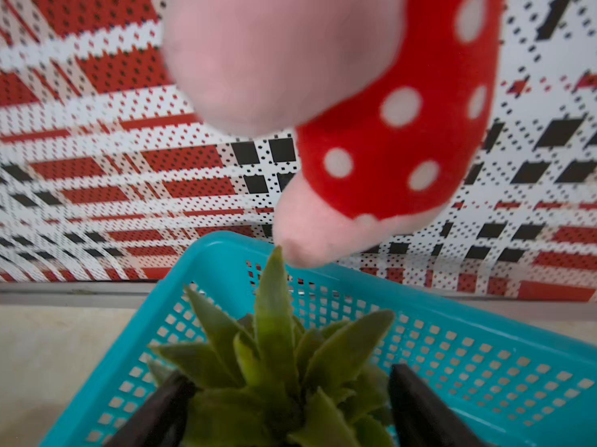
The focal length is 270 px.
(1) Tell me the sideways offset of the teal basket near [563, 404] relative to the end effector. Answer in mm.
Solution: Best guess: 187 mm right.
(2) What's the forward offset of the teal basket from the fingertips along the tool axis, in mm?
Solution: Looks like 56 mm.
